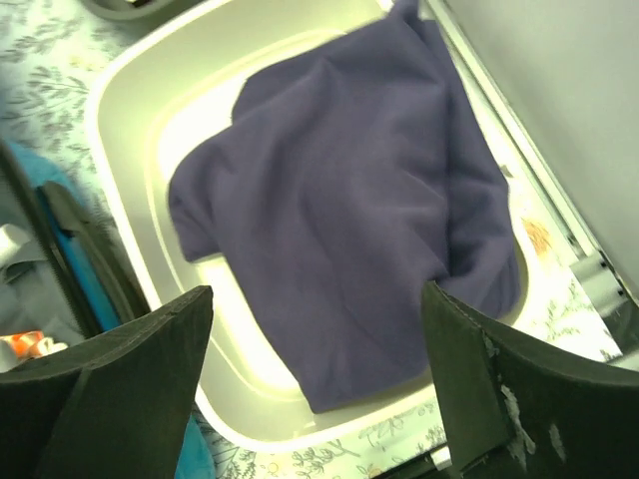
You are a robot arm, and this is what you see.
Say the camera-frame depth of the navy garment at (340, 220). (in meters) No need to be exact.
0.30 m
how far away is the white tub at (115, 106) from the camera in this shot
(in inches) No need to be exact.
13 in
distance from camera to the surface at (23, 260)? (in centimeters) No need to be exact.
34 cm
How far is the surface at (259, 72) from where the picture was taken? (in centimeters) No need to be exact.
33 cm
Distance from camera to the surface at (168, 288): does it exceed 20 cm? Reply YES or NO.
YES
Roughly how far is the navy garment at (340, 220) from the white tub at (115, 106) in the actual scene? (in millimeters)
226 mm
